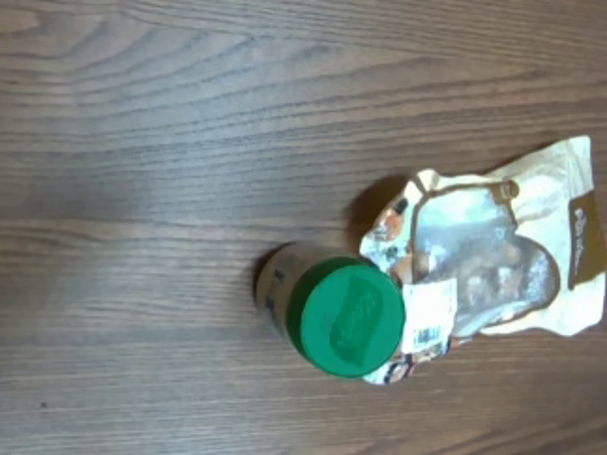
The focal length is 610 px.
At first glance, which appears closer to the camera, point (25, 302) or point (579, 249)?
point (25, 302)

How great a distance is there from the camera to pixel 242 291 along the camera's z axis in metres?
0.41

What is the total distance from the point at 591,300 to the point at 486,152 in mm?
154

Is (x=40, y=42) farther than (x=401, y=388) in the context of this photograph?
No

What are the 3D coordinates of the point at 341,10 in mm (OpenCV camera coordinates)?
(25, -148, 409)

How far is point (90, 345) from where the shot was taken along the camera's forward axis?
0.38 meters

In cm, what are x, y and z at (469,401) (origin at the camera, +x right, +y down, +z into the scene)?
(12.7, 13.4, 48.9)

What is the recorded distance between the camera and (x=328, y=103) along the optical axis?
414 mm

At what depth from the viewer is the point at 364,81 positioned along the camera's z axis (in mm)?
422

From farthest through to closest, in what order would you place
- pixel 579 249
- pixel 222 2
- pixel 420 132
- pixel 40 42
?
1. pixel 579 249
2. pixel 420 132
3. pixel 222 2
4. pixel 40 42

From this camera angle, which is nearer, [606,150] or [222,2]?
[222,2]

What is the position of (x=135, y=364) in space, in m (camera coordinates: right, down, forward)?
(-0.108, 0.088, 0.387)

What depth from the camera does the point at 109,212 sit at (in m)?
0.37

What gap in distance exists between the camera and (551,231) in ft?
1.51

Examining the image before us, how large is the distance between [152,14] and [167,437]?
27.3cm

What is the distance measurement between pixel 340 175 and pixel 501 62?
0.15m

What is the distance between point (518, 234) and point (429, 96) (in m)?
0.12

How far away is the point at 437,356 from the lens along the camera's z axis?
0.47 metres

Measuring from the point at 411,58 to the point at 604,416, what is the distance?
0.35 meters

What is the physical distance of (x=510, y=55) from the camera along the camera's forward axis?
0.46 meters

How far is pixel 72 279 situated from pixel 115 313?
3.4 cm

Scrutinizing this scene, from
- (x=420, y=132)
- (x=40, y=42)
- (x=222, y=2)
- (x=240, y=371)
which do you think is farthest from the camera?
(x=420, y=132)

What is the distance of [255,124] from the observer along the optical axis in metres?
0.40
